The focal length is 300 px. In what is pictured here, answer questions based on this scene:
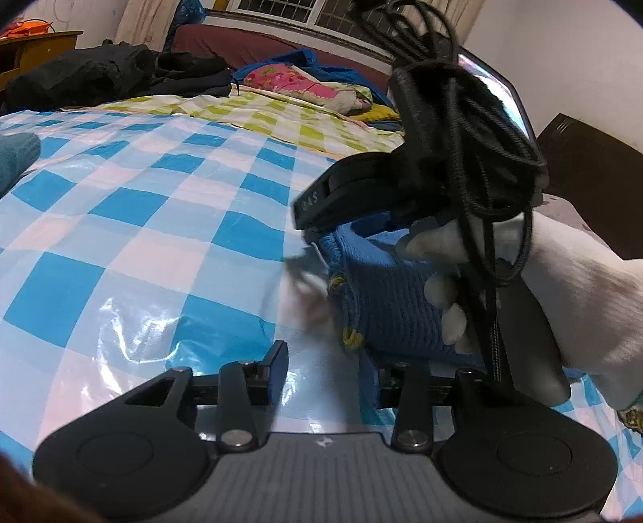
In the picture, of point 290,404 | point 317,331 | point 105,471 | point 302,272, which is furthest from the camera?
point 302,272

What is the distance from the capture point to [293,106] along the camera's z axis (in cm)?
94.7

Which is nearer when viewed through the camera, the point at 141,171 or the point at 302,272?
the point at 302,272

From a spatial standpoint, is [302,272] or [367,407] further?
[302,272]

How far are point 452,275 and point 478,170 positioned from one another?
0.061m

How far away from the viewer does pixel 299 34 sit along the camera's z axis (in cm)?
159.4

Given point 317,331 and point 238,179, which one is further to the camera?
point 238,179

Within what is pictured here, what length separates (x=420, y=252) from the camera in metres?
0.141

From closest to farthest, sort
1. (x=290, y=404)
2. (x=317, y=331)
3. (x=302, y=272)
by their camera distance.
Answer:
(x=290, y=404) < (x=317, y=331) < (x=302, y=272)

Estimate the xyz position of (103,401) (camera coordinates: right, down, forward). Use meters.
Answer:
(-0.100, 0.055, 0.099)

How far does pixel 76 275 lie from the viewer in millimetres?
133

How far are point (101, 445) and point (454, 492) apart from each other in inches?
2.92

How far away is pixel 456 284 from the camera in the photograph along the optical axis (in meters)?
0.137

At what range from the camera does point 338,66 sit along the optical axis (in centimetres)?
160.8

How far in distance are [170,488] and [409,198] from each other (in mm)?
149

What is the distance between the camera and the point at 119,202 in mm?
203

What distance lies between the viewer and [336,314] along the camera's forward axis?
0.202 m

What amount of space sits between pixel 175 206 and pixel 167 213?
1.3cm

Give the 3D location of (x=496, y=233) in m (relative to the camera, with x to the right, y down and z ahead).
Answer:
(0.070, -0.018, 0.107)

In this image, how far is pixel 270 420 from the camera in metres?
0.134

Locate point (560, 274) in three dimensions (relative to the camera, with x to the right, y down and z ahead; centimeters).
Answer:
(9.8, -0.2, 9.6)

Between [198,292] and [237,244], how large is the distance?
6.1 cm

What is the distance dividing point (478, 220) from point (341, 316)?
0.119 m
